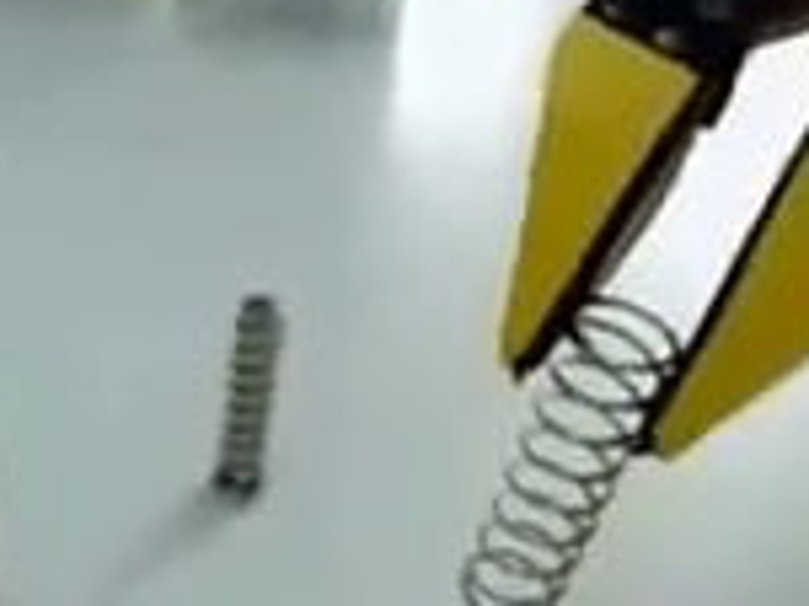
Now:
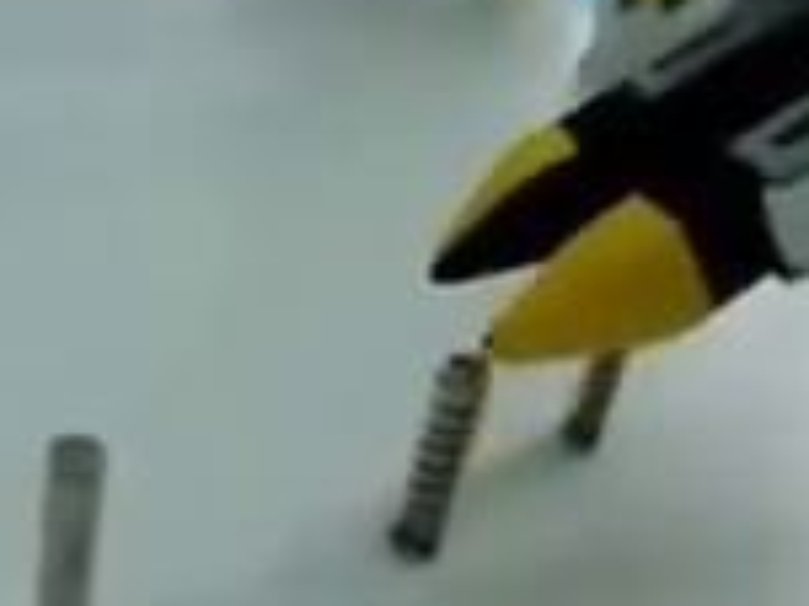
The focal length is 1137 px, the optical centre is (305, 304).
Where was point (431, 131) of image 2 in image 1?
[68, 123]
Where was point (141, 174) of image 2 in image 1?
out of view
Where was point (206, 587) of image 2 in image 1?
out of view
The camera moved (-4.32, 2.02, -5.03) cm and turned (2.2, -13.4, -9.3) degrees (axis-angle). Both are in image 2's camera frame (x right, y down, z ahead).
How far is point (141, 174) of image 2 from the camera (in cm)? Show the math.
In image 1: out of view, so can't triangulate
Depth ≈ 50.9 cm
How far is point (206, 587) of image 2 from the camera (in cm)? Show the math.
In image 1: out of view, so can't triangulate
Depth ≈ 27.0 cm
